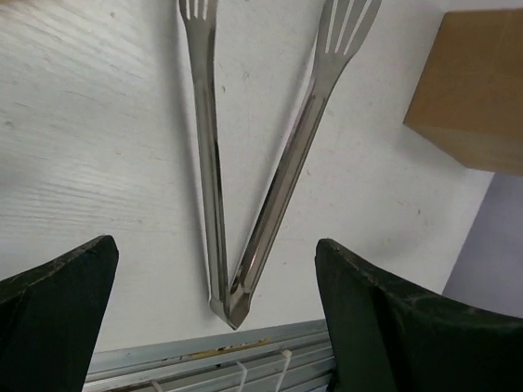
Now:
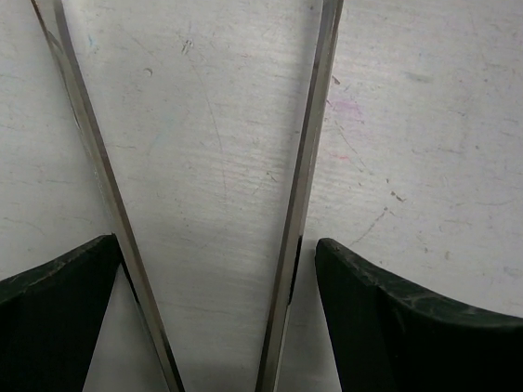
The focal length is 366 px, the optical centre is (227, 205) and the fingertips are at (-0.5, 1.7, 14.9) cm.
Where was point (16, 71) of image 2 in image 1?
[143, 74]
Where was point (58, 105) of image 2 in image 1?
[166, 103]
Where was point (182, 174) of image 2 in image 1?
[229, 157]
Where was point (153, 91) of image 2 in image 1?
[223, 103]
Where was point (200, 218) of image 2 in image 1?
[231, 182]
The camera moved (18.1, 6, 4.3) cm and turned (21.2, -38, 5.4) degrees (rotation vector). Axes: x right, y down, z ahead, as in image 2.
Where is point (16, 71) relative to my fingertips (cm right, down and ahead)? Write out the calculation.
Match in image 1: (143, 74)
Lens distortion: small
Without the rotation = (143, 74) rotated by (-21.2, 38, -5.4) degrees = (393, 212)
Disparity in x = 393 - 16 = 377 px
Pixels from centre = 393 - 227 = 166 px
Depth = (focal length * move right - pixels from centre * move ahead) / disparity = (366 * 18.1 - 166 * 4.3) / 377 = (6624.6 - 713.8) / 377 = 5910.8 / 377 = 15.7 cm
Right of the camera ~ -9.2 cm
Down from the camera ~ -5.8 cm
From the fingertips = (right, down, depth) - fingertips = (-9.2, -5.8, 15.7) - (-0.5, 1.7, 14.9) = (-8.7, -7.5, 0.8) cm
Between the fingers? no
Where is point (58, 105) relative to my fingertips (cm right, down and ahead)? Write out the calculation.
Match in image 1: (166, 103)
Lens distortion: small
Without the rotation = (166, 103) rotated by (-21.2, 38, -5.4) degrees = (423, 236)
Disparity in x = 423 - 58 = 365 px
Pixels from centre = 423 - 227 = 196 px
Depth = (focal length * move right - pixels from centre * move ahead) / disparity = (366 * 18.1 - 196 * 4.3) / 365 = (6624.6 - 842.8) / 365 = 5781.8 / 365 = 15.8 cm
Right of the camera = (x - centre x) * depth / focal length = (58 - 227) * 15.8 / 366 = -7.3 cm
Down from the camera = (y - centre y) * depth / focal length = (105 - 205) * 15.8 / 366 = -4.3 cm
From the fingertips = (right, down, depth) - fingertips = (-7.3, -4.3, 15.8) - (-0.5, 1.7, 14.9) = (-6.8, -6.0, 0.9) cm
Between the fingers? no
